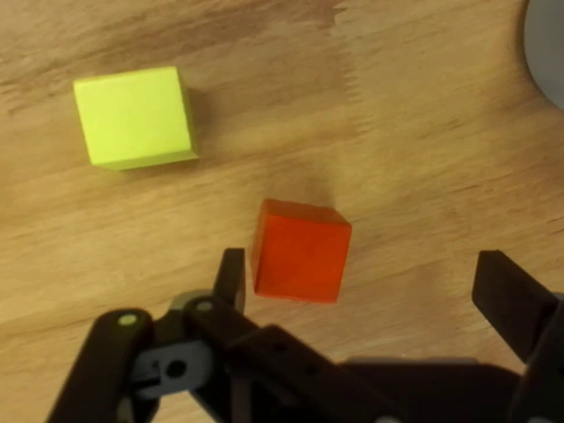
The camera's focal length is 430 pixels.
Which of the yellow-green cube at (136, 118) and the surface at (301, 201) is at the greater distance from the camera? surface at (301, 201)
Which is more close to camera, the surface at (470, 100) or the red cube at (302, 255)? red cube at (302, 255)
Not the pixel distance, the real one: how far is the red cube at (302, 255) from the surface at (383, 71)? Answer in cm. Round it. 8
